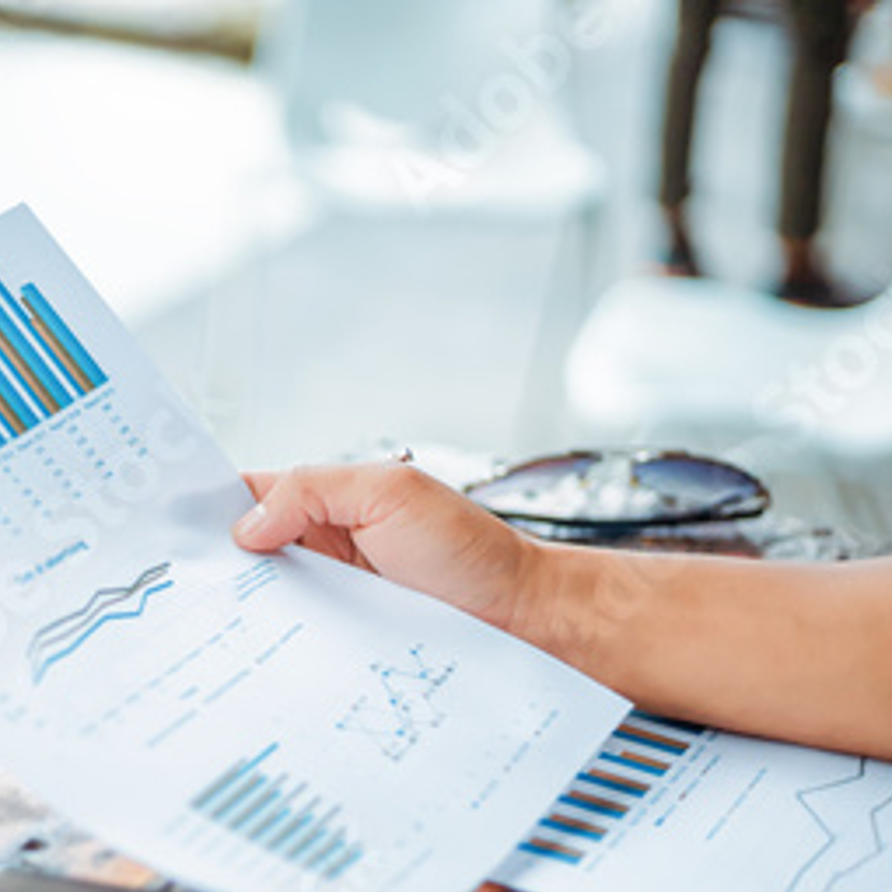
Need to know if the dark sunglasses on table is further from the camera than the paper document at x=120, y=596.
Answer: yes
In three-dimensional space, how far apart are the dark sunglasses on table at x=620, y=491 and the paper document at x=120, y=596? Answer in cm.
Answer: That's roughly 34.2 cm.
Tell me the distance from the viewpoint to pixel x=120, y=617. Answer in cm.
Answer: 82.3 cm, roughly.
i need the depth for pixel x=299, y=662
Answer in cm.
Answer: I'd estimate 83.6 cm.
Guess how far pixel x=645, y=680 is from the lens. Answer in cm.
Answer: It's 89.6 cm away.
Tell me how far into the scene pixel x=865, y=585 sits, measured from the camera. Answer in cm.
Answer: 89.6 cm or so.
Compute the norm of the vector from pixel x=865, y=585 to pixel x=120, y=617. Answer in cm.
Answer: I'd say 25.9 cm.
